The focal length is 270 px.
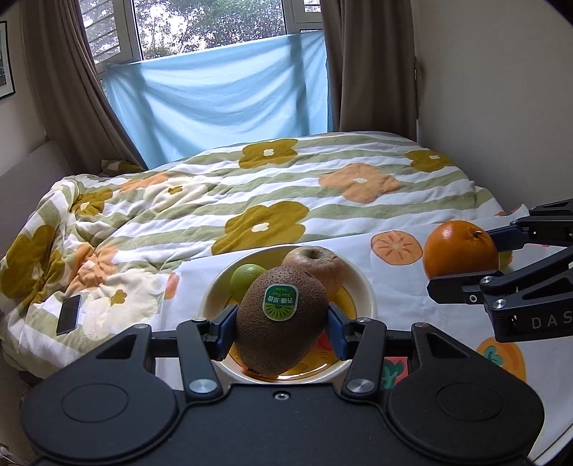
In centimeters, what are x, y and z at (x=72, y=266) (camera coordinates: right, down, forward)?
(-69.3, 5.8, 68.3)

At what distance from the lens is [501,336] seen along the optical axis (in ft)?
0.278

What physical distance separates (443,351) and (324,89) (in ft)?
5.423

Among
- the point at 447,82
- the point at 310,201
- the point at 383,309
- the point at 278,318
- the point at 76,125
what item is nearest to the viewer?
the point at 278,318

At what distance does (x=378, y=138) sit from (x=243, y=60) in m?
0.852

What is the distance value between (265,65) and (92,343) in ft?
4.958

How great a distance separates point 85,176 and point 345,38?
155.2cm

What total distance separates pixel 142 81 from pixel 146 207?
0.875m

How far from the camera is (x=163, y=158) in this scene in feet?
4.860

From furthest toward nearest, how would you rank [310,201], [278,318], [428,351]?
[310,201] > [278,318] > [428,351]

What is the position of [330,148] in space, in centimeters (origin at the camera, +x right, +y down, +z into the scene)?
(21.6, -44.8, 111.4)

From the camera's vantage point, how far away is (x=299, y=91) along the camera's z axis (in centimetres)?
137.4

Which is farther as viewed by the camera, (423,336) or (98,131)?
(98,131)

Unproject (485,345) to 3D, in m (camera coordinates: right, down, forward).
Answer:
(0.248, 0.117, 0.238)

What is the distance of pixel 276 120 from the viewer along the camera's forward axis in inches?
57.63

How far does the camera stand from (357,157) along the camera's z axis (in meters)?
1.036

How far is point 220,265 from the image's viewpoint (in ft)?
1.319

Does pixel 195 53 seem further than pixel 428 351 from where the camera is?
Yes

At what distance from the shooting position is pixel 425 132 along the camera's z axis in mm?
1262

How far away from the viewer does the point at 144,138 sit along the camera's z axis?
1.377 metres

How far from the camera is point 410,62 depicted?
3.508 ft

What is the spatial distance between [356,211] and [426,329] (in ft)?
2.339

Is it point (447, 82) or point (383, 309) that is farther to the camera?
point (447, 82)
